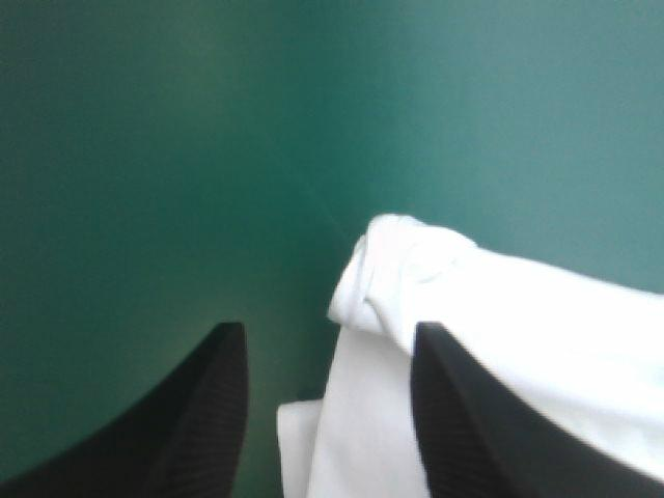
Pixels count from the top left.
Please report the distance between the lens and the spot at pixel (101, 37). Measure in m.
0.239
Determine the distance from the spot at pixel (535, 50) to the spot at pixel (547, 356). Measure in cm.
11.4
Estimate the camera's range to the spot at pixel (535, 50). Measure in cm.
19.5
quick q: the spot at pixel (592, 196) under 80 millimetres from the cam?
No
